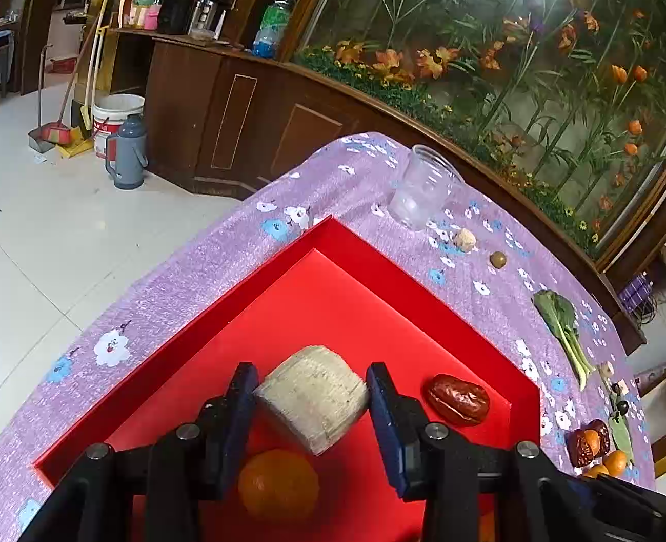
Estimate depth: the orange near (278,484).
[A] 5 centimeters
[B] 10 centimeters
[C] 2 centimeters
[B] 10 centimeters
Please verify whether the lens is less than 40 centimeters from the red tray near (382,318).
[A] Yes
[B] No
[A] Yes
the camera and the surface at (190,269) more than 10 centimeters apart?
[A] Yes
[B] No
[A] Yes
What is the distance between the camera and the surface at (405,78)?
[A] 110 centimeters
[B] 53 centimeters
[A] 110 centimeters
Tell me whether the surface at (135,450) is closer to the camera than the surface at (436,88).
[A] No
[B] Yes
[B] Yes
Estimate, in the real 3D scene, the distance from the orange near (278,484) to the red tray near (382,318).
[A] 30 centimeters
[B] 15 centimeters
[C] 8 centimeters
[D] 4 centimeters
[B] 15 centimeters
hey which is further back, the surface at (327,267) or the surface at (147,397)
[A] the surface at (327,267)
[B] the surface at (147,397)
[A] the surface at (327,267)
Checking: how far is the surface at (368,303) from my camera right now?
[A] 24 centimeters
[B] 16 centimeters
[A] 24 centimeters
